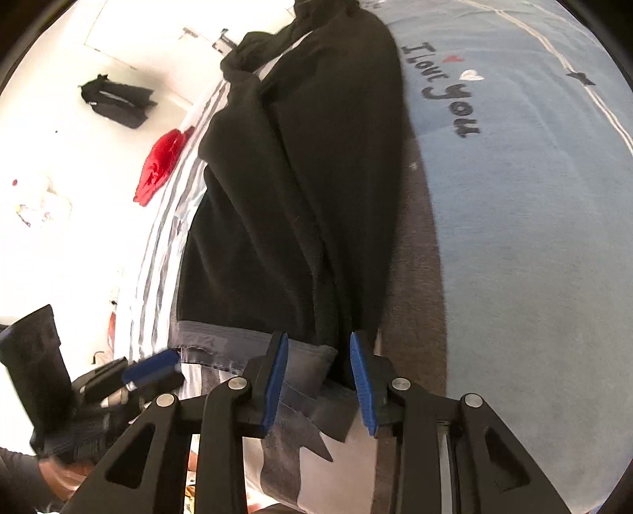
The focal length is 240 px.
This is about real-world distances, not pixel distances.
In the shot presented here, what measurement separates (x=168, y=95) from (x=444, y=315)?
3.13m

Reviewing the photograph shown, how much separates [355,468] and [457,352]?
9.6 cm

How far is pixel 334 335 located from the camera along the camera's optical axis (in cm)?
15.0

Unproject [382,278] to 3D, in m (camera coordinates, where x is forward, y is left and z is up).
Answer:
(0.149, -0.041, -0.002)

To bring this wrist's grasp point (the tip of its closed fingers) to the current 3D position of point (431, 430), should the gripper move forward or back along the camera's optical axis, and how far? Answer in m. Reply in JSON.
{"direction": "back", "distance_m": 0.075}

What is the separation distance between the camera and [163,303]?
336 millimetres

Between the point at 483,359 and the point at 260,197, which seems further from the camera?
the point at 260,197

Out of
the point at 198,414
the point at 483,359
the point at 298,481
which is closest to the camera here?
the point at 198,414

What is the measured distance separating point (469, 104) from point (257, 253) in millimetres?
227

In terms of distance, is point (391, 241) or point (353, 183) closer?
point (391, 241)

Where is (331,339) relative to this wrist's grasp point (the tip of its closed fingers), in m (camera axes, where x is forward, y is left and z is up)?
(0.020, -0.008, -0.003)

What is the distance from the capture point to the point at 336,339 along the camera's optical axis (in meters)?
0.15

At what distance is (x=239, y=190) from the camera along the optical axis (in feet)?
0.75

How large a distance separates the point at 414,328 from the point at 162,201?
2.156ft

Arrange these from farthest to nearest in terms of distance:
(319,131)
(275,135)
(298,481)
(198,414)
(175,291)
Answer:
(175,291) → (275,135) → (319,131) → (298,481) → (198,414)

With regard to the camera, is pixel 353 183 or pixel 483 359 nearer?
pixel 483 359

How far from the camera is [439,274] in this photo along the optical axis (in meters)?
0.13

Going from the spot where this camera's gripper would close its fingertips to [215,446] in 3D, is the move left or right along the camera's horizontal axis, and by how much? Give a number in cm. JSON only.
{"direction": "left", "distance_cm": 2.7}

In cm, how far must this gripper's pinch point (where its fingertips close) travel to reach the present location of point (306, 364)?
2.6

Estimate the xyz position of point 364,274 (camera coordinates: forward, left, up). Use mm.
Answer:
(155, -30, 1)

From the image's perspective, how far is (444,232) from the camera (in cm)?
13.2

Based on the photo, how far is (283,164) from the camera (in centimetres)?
21.7

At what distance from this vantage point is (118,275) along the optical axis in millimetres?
1515

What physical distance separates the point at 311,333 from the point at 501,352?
0.12 metres

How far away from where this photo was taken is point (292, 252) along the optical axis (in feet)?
0.62

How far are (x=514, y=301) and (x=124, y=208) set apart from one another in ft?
7.76

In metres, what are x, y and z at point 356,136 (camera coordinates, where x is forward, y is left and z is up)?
(0.182, -0.034, 0.118)
